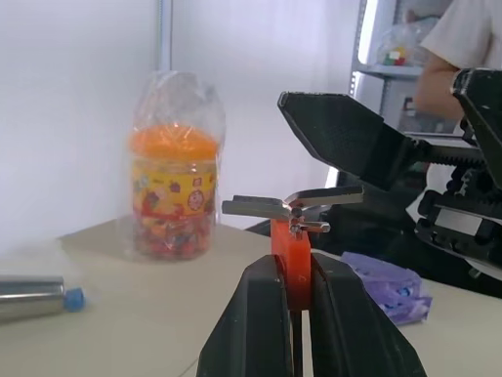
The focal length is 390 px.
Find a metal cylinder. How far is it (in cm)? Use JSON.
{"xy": [1, 298], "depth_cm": 41.7}
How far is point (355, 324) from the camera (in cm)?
6.7
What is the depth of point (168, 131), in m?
0.589
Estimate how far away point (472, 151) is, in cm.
14.3
